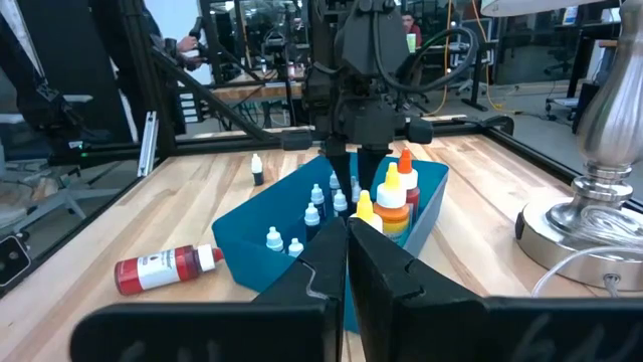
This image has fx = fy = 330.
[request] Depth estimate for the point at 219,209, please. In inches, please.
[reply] 19.7 inches.
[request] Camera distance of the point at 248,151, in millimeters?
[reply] 751 millimeters.
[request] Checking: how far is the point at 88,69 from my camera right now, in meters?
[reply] 3.017 meters.
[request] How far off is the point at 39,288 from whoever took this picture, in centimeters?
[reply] 35.8 centimeters.
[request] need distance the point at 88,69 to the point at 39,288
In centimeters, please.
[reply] 342.2 centimeters.
